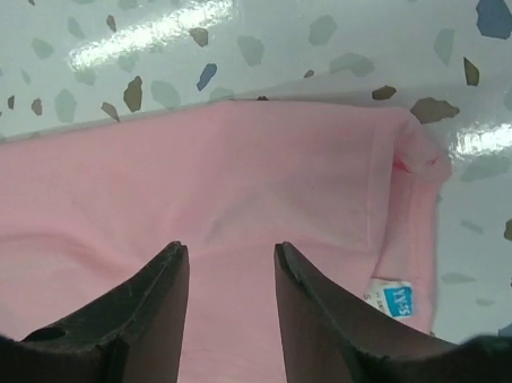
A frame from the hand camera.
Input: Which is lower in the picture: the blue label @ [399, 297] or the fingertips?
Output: the blue label @ [399, 297]
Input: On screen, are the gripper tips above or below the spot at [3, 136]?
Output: below
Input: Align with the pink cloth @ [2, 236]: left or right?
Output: left
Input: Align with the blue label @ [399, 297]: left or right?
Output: right
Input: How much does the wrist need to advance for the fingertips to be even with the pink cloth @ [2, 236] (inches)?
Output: about 4 in
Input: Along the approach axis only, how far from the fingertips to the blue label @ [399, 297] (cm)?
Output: about 3 cm
